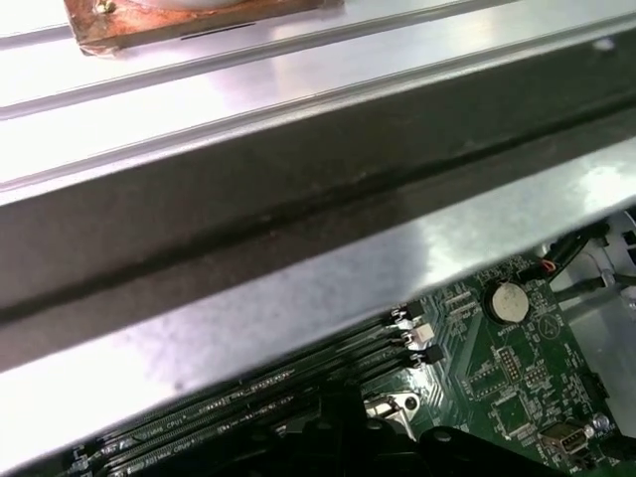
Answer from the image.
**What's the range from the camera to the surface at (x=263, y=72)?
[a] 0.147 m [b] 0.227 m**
[b] 0.227 m

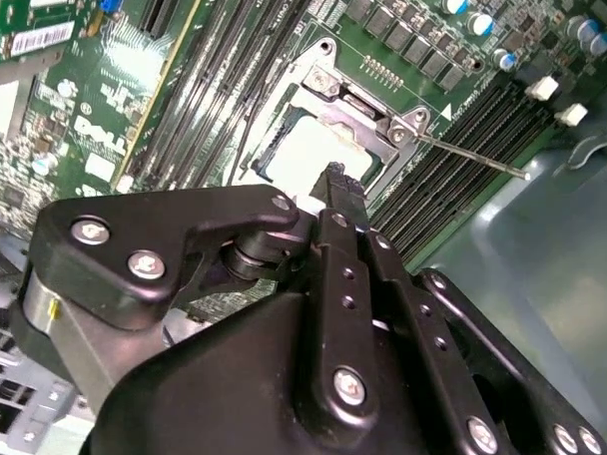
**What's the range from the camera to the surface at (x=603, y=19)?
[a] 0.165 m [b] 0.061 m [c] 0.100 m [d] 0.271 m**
[a] 0.165 m

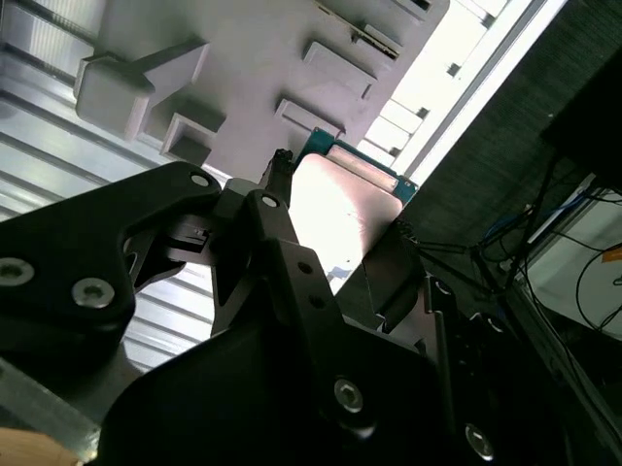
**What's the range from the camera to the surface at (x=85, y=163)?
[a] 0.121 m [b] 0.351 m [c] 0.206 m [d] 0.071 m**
[b] 0.351 m

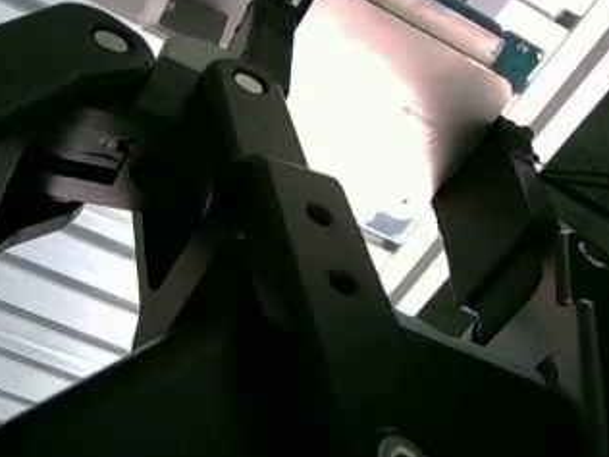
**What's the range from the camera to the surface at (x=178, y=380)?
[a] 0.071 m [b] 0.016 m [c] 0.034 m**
[a] 0.071 m

